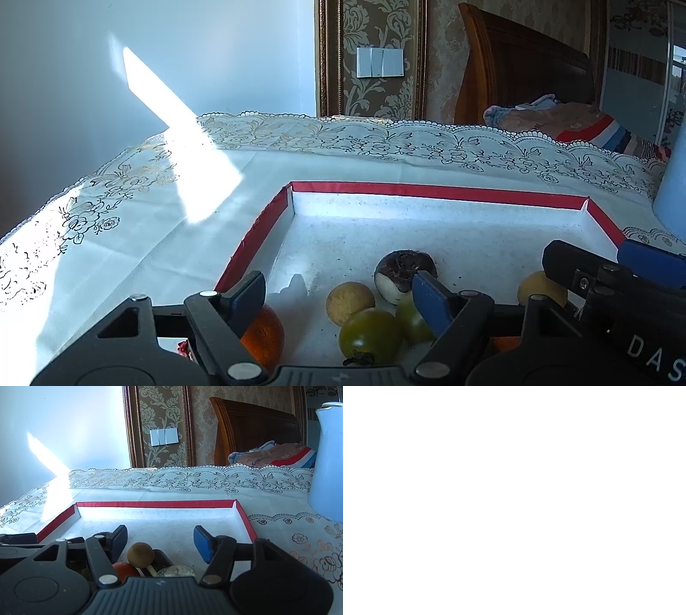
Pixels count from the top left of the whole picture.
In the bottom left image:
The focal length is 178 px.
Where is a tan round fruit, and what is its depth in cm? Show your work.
Location: (140, 555)
Edges: (128, 549), (153, 561)
Size in the image = √((153 - 128)² + (561 - 549)²) = 28 px
Physical size ≈ 2.8 cm
Depth = focal length · physical size / size in the image = 178 · 2.8 / 28 = 17.8 cm
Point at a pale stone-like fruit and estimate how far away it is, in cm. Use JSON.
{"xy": [177, 570], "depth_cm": 16.2}
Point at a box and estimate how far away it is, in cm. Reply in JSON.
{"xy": [156, 504], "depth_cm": 31.5}
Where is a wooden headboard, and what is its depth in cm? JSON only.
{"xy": [256, 432], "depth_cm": 128.7}
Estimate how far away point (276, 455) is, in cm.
107.9
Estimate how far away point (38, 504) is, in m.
0.432
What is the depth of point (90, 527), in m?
0.309
